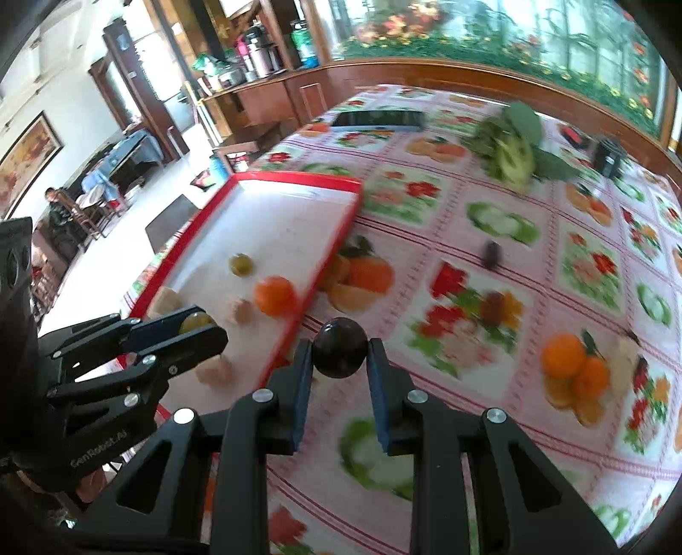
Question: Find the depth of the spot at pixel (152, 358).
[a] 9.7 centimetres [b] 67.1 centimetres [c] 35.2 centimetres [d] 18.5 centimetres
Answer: [a]

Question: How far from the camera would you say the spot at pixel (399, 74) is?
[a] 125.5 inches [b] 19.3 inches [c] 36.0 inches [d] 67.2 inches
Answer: [c]

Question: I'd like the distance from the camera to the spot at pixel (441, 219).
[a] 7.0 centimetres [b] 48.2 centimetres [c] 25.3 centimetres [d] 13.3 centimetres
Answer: [c]

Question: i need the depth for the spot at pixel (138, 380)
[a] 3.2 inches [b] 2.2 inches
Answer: [a]

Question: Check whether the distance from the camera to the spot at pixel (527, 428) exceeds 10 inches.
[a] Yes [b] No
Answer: [b]

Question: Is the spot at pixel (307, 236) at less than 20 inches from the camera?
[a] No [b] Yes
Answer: [b]

